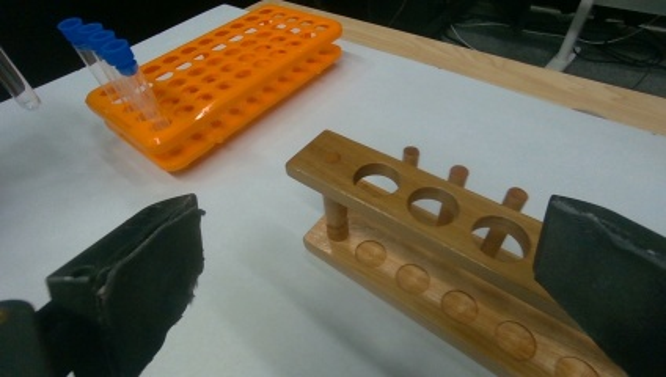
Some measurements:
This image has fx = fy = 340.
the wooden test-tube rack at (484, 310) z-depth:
19 centimetres
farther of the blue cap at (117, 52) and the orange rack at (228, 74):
the orange rack
